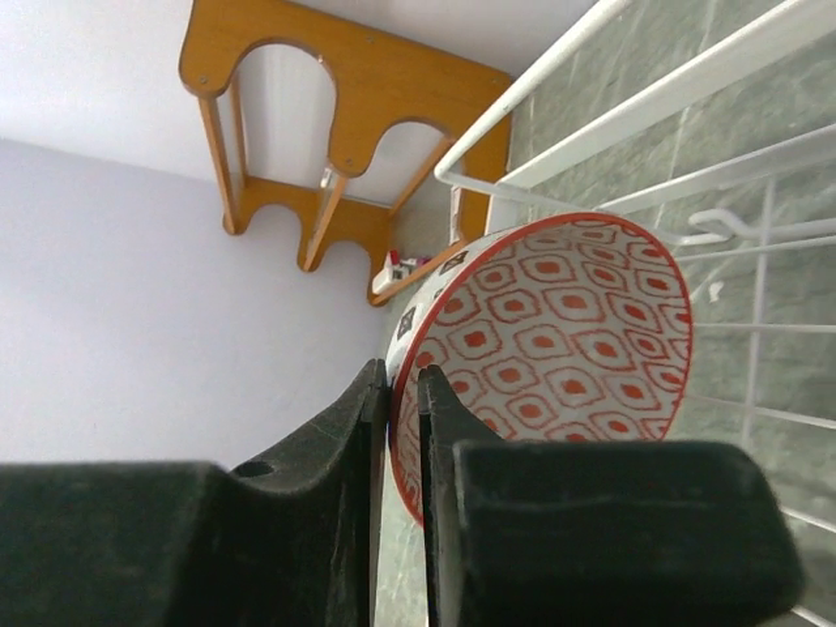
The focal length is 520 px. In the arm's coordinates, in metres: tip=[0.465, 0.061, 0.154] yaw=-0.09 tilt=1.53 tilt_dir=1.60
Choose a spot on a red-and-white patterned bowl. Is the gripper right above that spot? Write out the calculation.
Red-and-white patterned bowl: at (555, 323)
Spot straight below the gripper: (801, 424)
Offset right in the image: about -0.008 m
Offset up in the image: about 0.028 m
Image right, in the arm's axes = (cos(yaw), sin(yaw)) = (cos(-0.09), sin(-0.09)) = (0.996, -0.090)
Image up, in the arm's axes = (-sin(yaw), cos(yaw)) = (0.090, 0.996)
Move = offset right * image right + offset up * image up = -0.008 * (0.996, -0.090) + 0.028 * (0.090, 0.996) = (-0.005, 0.029) m
New position = tip + move = (0.465, 0.061) + (-0.005, 0.029) = (0.460, 0.090) m
Length of the move = sqrt((-0.005)^2 + 0.029^2) = 0.029 m
Lined up (within 0.02 m)? 0.029 >= 0.02, so no
